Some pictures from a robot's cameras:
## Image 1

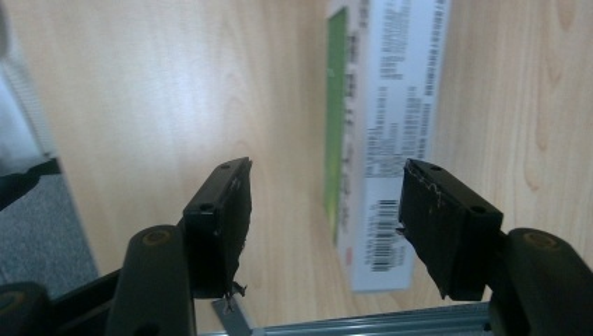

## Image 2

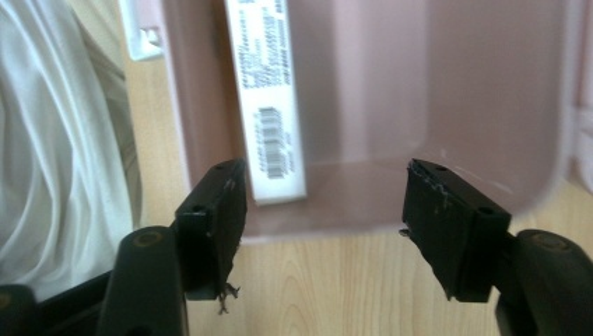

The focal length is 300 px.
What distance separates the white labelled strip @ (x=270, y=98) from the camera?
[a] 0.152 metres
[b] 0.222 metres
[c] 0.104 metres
[a]
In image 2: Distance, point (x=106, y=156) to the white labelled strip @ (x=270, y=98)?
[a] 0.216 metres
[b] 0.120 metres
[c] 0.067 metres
[a]
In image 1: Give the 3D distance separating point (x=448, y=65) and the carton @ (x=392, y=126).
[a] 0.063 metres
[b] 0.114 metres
[b]
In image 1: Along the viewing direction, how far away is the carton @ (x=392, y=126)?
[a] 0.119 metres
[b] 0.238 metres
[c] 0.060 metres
[a]
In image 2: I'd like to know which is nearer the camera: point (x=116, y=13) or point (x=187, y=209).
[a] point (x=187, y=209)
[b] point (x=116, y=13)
[a]
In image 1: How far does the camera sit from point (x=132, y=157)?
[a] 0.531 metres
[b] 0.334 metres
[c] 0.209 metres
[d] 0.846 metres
[c]
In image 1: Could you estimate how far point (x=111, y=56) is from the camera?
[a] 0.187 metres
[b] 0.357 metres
[a]
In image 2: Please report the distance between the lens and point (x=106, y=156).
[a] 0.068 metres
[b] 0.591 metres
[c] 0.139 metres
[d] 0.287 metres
[d]
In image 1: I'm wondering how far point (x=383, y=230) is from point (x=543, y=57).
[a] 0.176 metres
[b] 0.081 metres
[a]
